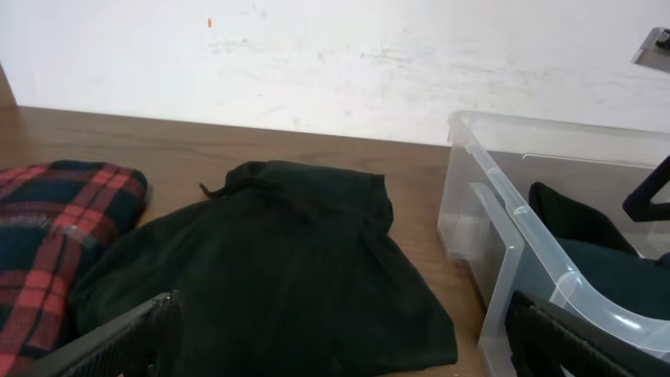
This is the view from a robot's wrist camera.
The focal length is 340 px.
> Report the distance the black garment @ (310,303) lies ahead of the fingertips along the gripper's heading.
121 millimeters
> Report the distance the plaid cloth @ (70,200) lies ahead of the fingertips along the gripper's heading.
210 millimeters
> By how much, and which way, is the black garment @ (310,303) off to the side of the gripper?
20 millimeters to the left
> Sideways distance, fingertips to the plaid cloth?
253 millimeters to the left
